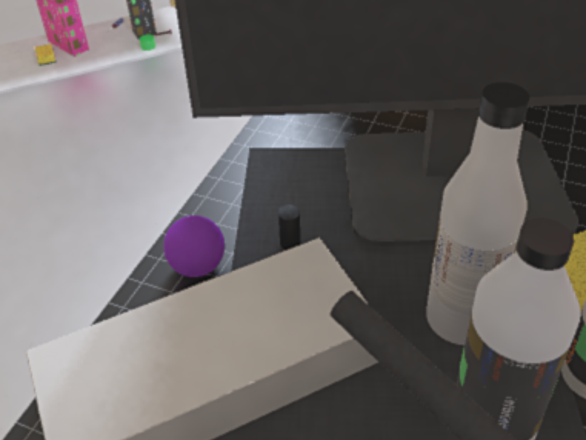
With the bottle @ (479, 211) set to zero depth, the ball @ (194, 246) sits at 4.9 in.
A string stretched from the bottle @ (479, 211) to the spot at pixel (68, 230) would measure 54.2 in.
Comparing the cylinder @ (289, 226) and the spot at pixel (309, 179), the smaller distance from the camera belongs to the cylinder @ (289, 226).
